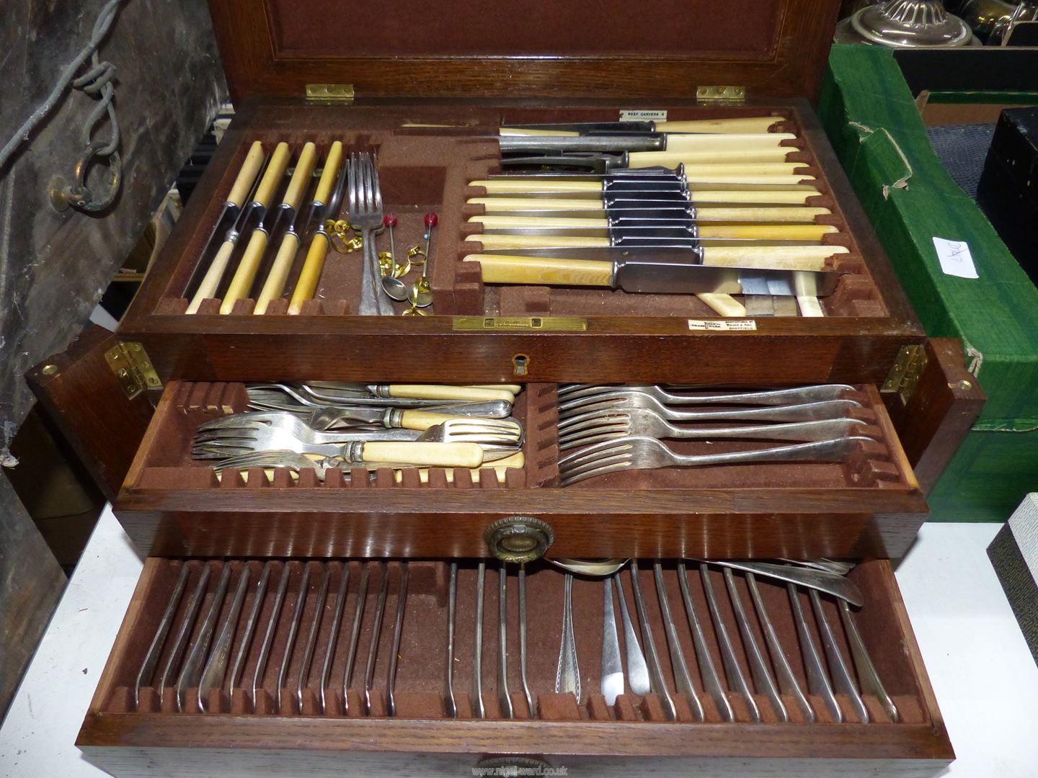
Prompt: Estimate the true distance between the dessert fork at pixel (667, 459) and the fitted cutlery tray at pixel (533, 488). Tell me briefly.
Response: Somewhere around 9.4 centimetres.

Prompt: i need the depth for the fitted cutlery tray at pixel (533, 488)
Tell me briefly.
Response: Maybe 63.5 centimetres.

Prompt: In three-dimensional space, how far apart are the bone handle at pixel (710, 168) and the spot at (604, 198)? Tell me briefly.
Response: 7.9 centimetres or so.

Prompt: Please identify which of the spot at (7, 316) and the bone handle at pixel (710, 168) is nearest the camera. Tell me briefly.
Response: The spot at (7, 316) is in front.

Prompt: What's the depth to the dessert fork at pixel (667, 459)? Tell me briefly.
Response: About 68.1 centimetres.

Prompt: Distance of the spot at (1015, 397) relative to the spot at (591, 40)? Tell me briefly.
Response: Best guess: 36.2 centimetres.

